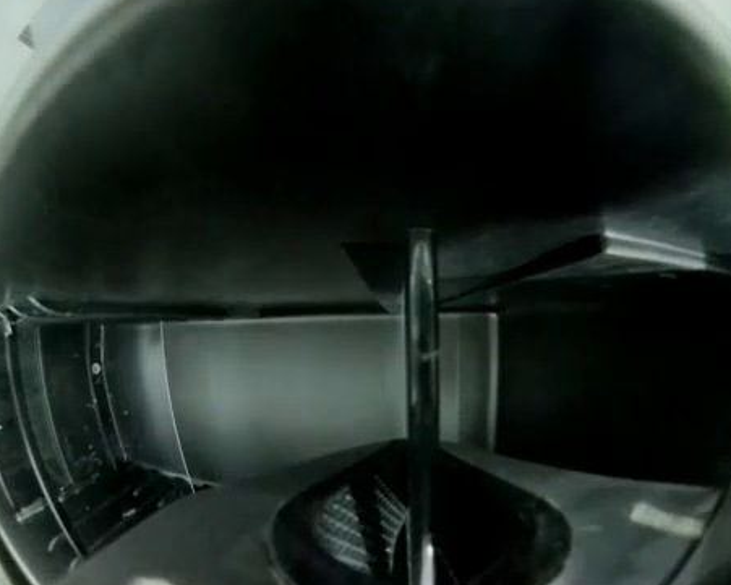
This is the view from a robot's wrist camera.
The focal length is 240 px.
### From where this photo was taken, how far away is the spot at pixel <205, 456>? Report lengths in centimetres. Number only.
32.5

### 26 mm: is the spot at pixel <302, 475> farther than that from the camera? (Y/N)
Y

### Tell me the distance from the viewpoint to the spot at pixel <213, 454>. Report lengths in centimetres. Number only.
32.5

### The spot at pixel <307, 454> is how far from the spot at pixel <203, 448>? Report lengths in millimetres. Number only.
181

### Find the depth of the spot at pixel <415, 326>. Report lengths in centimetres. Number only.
7.3

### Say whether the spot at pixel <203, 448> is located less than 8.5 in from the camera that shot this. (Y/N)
N

